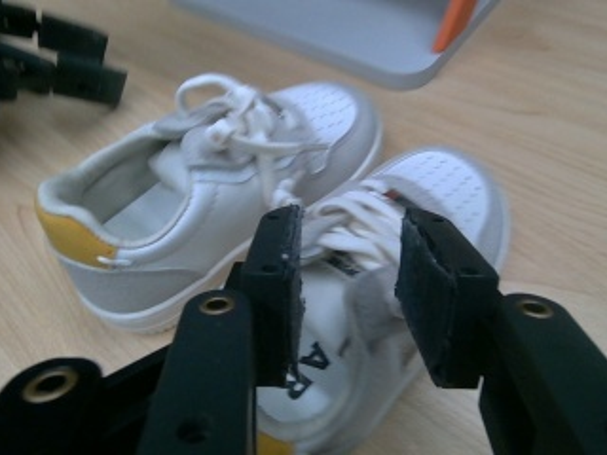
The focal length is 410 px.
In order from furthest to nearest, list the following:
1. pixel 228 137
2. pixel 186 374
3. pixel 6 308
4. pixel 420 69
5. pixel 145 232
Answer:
pixel 420 69 > pixel 6 308 > pixel 145 232 > pixel 228 137 > pixel 186 374

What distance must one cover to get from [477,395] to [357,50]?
0.696 ft

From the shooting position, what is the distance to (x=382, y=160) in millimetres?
225

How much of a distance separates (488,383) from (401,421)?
0.096 m

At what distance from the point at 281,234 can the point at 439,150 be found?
113mm

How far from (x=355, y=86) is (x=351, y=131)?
85mm

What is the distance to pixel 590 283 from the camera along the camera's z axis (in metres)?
0.175

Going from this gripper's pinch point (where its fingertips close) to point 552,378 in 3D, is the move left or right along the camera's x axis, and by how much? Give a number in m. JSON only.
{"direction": "right", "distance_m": 0.021}

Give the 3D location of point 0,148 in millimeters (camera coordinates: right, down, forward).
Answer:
(-190, -50, 264)

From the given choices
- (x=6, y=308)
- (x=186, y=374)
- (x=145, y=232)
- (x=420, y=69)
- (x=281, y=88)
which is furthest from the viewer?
(x=281, y=88)

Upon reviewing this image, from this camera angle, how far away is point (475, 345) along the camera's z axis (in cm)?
7.4

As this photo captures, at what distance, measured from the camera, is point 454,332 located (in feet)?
0.242

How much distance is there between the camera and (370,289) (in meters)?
0.123

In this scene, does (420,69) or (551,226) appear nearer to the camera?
(551,226)

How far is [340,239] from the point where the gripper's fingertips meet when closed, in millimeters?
34

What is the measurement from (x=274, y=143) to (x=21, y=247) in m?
0.155

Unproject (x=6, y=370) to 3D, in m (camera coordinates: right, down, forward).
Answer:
(-0.130, 0.063, 0.183)

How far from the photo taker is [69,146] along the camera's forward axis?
0.258 metres

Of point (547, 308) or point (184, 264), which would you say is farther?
point (184, 264)

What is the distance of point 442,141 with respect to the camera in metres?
0.228

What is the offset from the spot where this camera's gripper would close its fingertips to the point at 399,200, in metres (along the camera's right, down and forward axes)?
(0.026, -0.017, 0.052)

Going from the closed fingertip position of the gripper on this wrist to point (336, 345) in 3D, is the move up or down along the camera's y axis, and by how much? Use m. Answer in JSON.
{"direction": "down", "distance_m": 0.029}

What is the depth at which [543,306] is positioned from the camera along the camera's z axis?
0.069m

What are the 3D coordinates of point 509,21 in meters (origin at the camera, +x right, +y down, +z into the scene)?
(0.144, -0.144, 0.282)

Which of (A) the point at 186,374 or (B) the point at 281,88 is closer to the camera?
(A) the point at 186,374

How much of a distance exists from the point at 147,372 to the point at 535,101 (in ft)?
0.838

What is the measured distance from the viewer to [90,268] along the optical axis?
0.152 m
